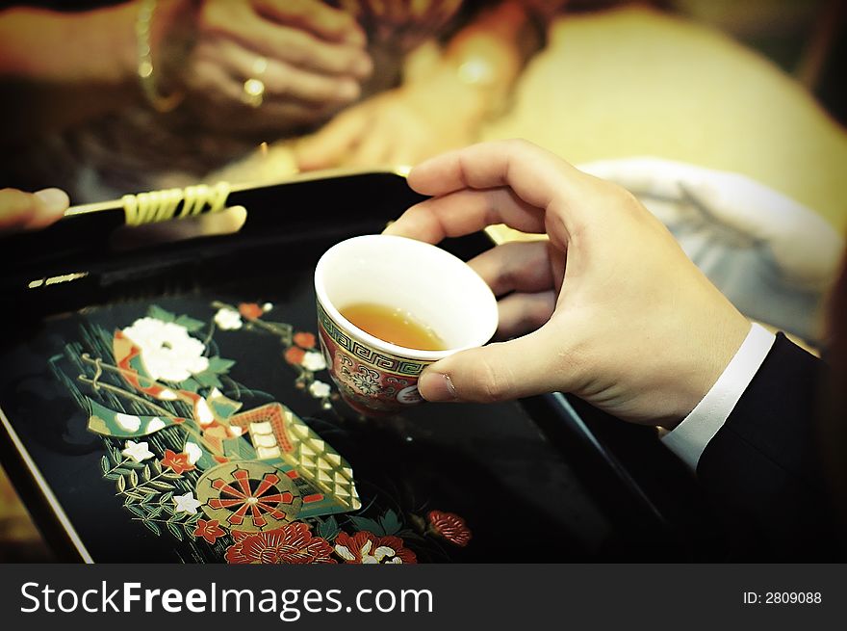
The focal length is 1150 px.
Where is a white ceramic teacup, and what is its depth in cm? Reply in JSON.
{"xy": [405, 292], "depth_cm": 43.3}
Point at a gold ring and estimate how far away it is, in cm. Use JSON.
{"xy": [255, 84], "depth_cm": 57.7}
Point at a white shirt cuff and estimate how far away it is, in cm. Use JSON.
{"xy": [719, 399], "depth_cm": 40.7}
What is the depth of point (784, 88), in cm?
64.9
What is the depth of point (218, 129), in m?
0.565
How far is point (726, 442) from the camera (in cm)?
41.1
